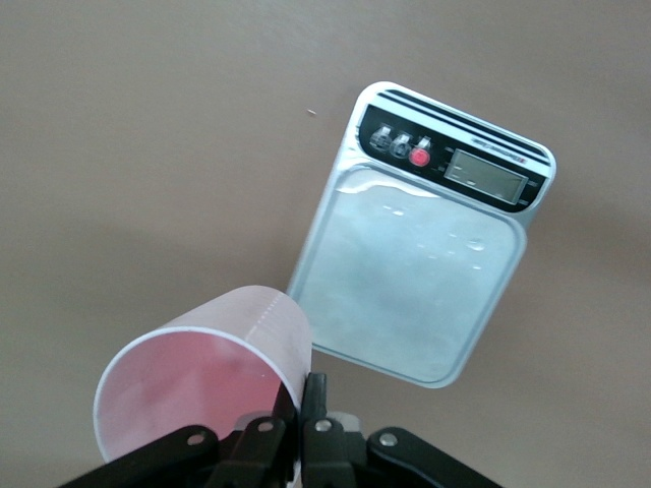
Input: Estimate the camera's range to the pink cup at [204, 370]. I need it in centimetres. Use a full sentence.
Output: Seen from the camera, the pink cup at [204, 370] lies at a depth of 20.9 centimeters.
Input: Okay, pixel [75, 421] versus pixel [100, 190]: which one's closer to the camera? Use a full sentence.
Output: Of pixel [75, 421] and pixel [100, 190], the camera is closer to pixel [100, 190].
Input: Compared with pixel [17, 391], is pixel [510, 79] closer to the camera? (Y/N)
Output: Y
Input: Is it more than 12 centimeters from the camera to the scale at [416, 275]? (Y/N)
Output: Y
Input: How far away does pixel [442, 53] sit from the point where this was shot? I need it in centimetres. Use a full sentence.
Output: The picture puts pixel [442, 53] at a depth of 27.3 centimeters.
Input: Please give distance of the pink cup at [204, 370] from the scale at [416, 275]. I need it in centimetres. Use a full sentence.
Output: The scale at [416, 275] lies at a distance from the pink cup at [204, 370] of about 15.6 centimeters.
